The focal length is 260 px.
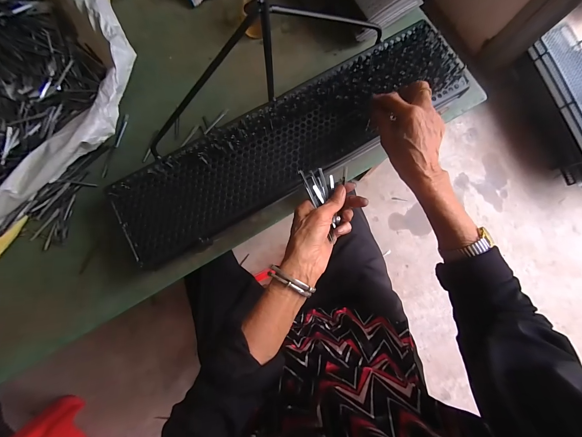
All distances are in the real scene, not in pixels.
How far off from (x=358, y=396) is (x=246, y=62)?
0.571 metres

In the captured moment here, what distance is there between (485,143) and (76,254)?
148.7 cm

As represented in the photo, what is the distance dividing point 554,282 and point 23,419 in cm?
213.4

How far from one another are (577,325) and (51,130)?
5.821 feet

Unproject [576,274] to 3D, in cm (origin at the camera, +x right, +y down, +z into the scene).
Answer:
(118.7, 23.4, 108.3)

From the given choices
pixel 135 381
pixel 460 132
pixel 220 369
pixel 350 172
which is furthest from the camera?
pixel 460 132

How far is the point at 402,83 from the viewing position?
1.355 ft

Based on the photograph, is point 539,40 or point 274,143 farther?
point 539,40

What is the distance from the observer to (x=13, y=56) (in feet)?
1.582

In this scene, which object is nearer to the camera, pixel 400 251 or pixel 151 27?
pixel 151 27

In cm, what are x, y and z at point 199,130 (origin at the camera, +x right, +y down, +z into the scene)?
(-17.3, -16.5, 49.0)

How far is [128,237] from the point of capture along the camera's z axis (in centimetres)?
39.5

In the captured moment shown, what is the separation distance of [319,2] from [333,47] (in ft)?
0.267

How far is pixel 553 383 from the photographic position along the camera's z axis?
0.203 metres

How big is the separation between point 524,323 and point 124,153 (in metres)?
0.650

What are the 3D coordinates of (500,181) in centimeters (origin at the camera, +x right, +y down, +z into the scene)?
(92.5, -16.1, 114.6)

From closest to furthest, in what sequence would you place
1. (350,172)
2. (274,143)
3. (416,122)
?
(416,122) → (274,143) → (350,172)

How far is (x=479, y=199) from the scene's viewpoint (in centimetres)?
114.4

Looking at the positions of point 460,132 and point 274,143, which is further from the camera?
point 460,132

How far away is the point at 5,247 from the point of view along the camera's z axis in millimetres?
446

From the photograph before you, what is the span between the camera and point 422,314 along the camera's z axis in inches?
39.94

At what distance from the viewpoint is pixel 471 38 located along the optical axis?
1214 mm

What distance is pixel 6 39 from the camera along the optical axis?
47.7 centimetres
